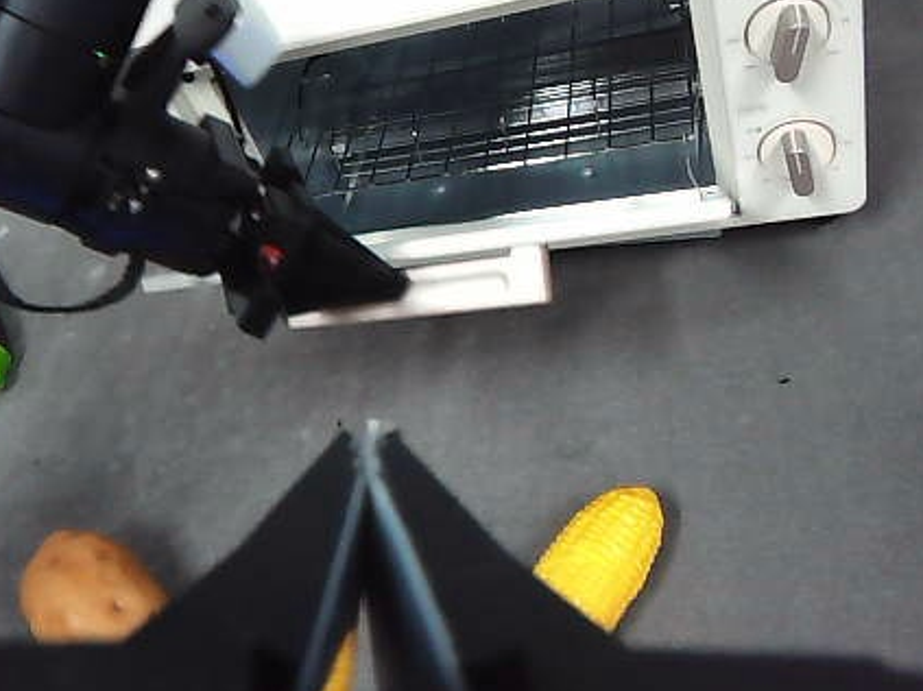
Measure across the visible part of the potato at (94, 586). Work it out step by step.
True size ≈ 7.6 cm
Edges: (18, 586), (160, 586)
Apparent size = 160 − 18 = 142 px
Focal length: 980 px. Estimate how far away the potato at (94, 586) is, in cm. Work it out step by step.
Distance = focal length × true size / apparent size = 980 × 7.6 / 142 = 52.5 cm
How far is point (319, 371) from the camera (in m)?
0.623
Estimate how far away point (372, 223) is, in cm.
62.9
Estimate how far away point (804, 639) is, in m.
0.419
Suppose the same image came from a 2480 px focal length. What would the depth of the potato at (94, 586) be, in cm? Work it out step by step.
Distance = focal length × true size / apparent size = 2480 × 7.6 / 142 = 132.7 cm
